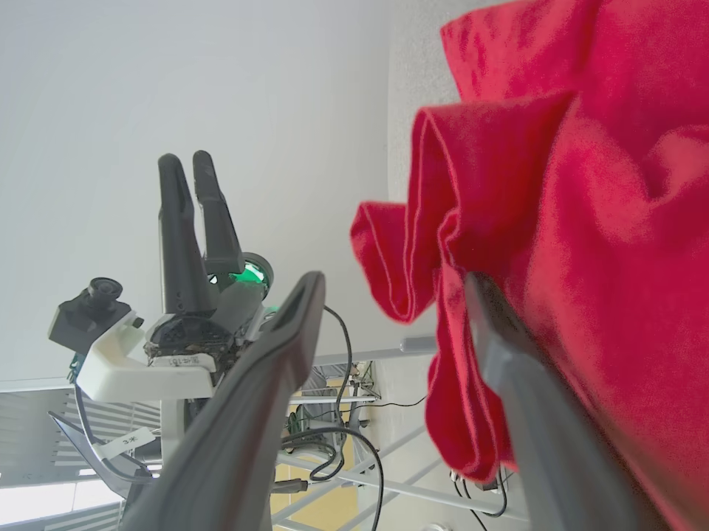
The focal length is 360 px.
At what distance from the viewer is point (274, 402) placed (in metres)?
0.074

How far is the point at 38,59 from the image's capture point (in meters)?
0.526

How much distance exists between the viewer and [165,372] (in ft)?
0.677

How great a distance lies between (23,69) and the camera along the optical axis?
1.720 feet

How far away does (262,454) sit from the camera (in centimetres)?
6.6

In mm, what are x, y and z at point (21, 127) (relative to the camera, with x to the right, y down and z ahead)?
(-469, -195, 535)

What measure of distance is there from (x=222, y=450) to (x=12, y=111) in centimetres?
70.1

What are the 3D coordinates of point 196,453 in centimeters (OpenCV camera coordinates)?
(-2.6, 3.1, 6.1)

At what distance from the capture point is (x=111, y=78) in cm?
54.8

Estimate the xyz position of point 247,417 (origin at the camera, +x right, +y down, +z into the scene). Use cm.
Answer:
(-1.9, 2.7, 6.7)

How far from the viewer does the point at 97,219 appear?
0.568 m

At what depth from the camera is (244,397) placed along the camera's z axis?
0.071 metres

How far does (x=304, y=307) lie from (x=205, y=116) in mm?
583

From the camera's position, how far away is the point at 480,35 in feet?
0.474
